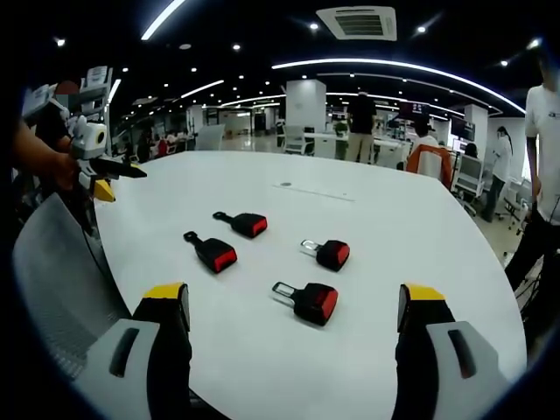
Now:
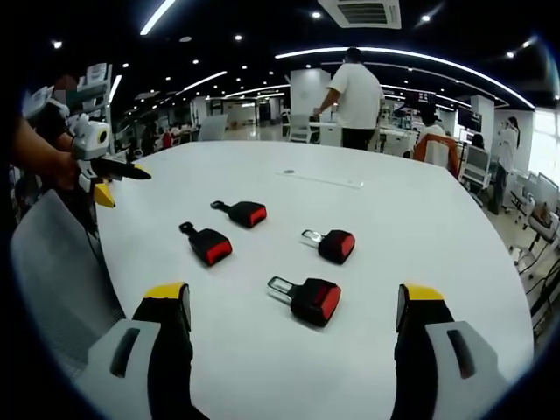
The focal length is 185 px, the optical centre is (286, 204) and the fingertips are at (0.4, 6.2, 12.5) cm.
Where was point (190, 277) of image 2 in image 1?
[197, 283]
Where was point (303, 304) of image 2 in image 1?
[305, 305]
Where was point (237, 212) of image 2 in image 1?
[240, 223]
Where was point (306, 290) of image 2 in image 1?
[307, 293]
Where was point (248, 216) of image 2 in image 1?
[251, 227]
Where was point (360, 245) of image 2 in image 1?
[356, 253]
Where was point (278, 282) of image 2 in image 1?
[282, 287]
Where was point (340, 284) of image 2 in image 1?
[338, 288]
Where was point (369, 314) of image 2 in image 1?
[366, 315]
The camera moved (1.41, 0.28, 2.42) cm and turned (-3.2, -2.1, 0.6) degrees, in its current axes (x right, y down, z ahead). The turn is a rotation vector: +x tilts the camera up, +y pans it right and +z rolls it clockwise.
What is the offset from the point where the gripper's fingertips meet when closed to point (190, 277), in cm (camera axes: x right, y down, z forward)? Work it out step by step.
Same point in image 1: (197, 283)
Lens distortion: too large to triangulate
Estimated depth ≈ 23.7 cm
Right of the camera ≈ -14.5 cm
Down from the camera ≈ 11.1 cm
From the fingertips = (right, down, depth) - fingertips = (-14.5, 11.1, 23.7) - (0.4, 6.2, 12.5) = (-14.9, 4.9, 11.2) cm
Between the fingers? no
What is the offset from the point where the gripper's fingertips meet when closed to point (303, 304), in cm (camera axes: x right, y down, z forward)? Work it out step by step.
Same point in image 1: (305, 305)
Lens distortion: too large to triangulate
Estimated depth ≈ 17.8 cm
Right of the camera ≈ 1.9 cm
Down from the camera ≈ 10.8 cm
From the fingertips = (right, down, depth) - fingertips = (1.9, 10.8, 17.8) - (0.4, 6.2, 12.5) = (1.5, 4.6, 5.3) cm
Between the fingers? no
